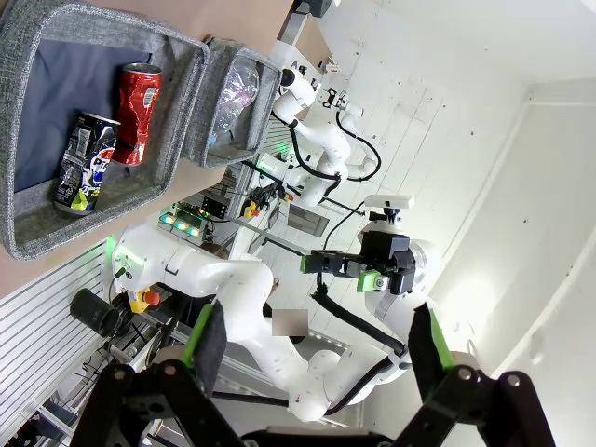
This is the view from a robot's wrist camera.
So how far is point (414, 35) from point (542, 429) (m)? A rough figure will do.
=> 3.8 metres.
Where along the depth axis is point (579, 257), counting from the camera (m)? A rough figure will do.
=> 1.7 metres.
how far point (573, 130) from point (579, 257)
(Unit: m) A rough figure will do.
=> 1.2 metres.
